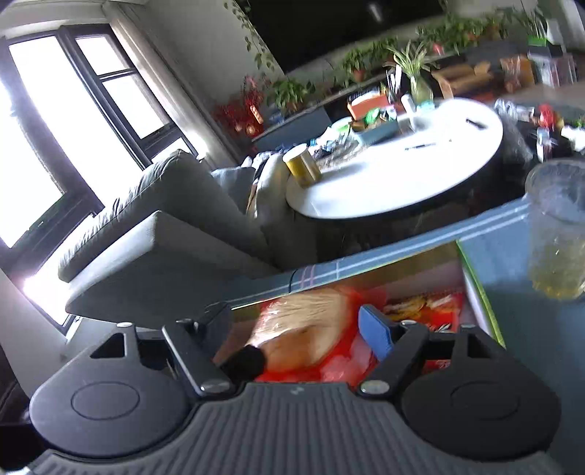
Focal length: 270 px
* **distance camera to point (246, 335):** 29.6 cm
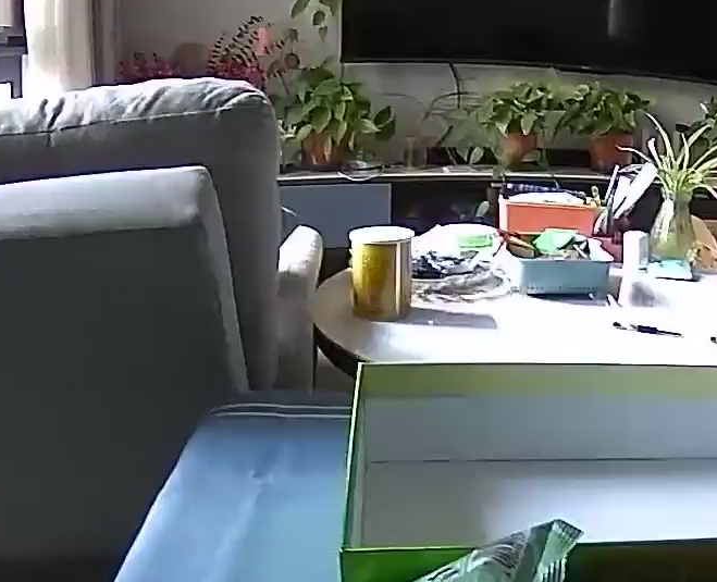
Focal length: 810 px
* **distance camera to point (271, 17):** 254.5 cm
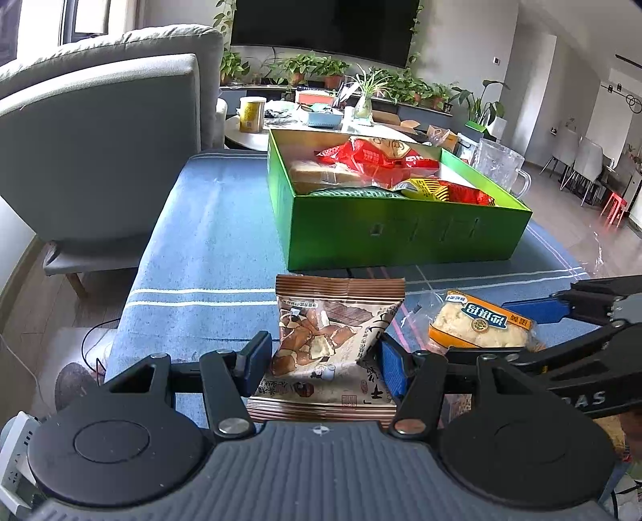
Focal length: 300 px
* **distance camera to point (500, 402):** 6.1 cm
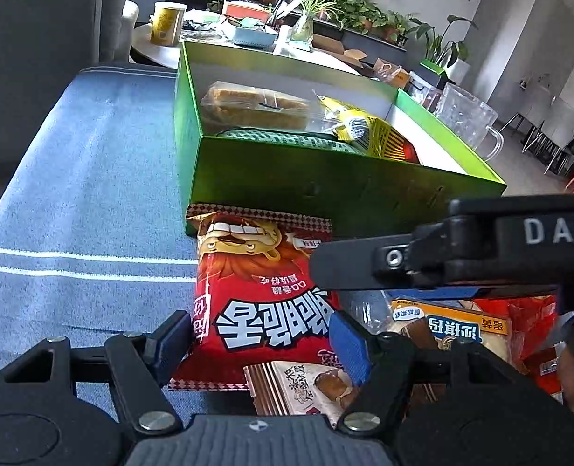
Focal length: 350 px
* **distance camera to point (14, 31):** 30.4 cm
